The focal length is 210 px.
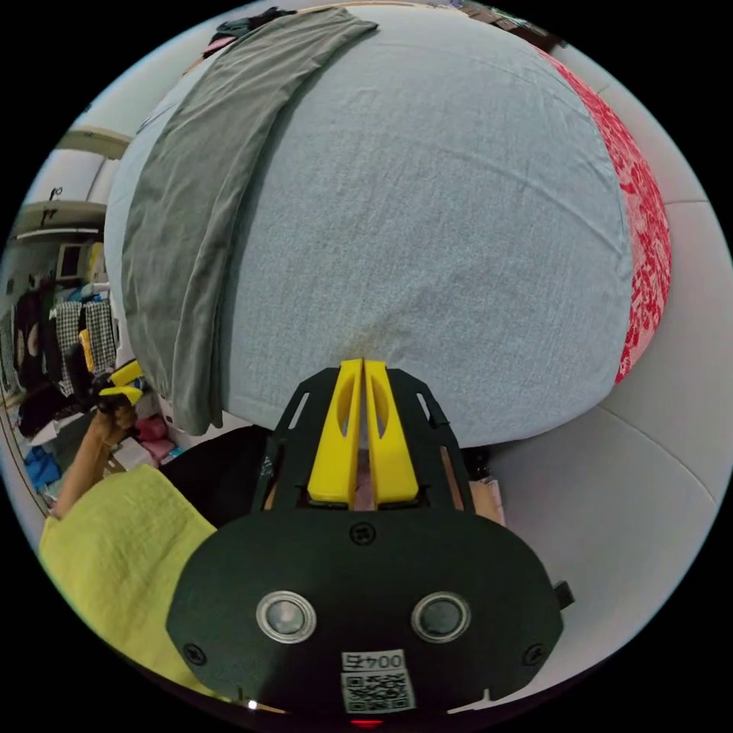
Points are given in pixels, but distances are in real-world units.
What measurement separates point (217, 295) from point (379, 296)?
0.214 metres

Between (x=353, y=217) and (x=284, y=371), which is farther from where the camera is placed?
(x=284, y=371)

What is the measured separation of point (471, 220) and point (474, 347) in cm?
16.4

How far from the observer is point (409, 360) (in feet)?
0.850

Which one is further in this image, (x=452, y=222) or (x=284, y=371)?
(x=284, y=371)

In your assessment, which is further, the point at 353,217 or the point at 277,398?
the point at 277,398

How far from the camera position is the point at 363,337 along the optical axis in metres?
0.256

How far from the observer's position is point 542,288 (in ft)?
0.714

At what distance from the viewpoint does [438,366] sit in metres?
0.258

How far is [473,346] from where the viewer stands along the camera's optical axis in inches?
9.76

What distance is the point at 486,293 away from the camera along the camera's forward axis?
230 millimetres

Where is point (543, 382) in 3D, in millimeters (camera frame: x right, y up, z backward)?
(261, -19, -251)

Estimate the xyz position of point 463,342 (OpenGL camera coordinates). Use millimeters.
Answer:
(120, 35, -248)

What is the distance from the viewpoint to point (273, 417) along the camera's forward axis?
0.980 ft

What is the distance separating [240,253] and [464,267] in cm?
30.0

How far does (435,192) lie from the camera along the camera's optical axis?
201mm

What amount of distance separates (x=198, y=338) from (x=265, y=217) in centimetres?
18.8

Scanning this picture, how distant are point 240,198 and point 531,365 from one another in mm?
456

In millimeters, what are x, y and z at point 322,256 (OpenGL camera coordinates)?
(-56, 139, -235)

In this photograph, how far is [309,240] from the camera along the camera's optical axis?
0.230 metres

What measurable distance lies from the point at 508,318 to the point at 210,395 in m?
0.445
